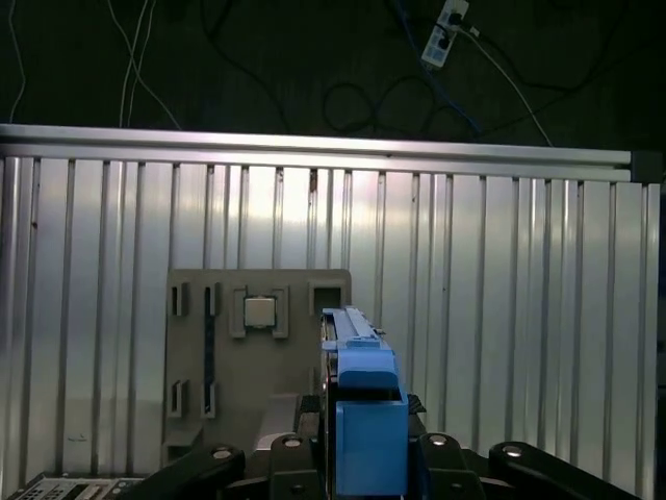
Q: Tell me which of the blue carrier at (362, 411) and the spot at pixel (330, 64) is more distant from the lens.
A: the spot at pixel (330, 64)
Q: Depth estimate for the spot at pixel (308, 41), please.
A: 1322 millimetres
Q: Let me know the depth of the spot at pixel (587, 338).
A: 490 millimetres
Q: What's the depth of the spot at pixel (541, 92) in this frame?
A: 1356 millimetres
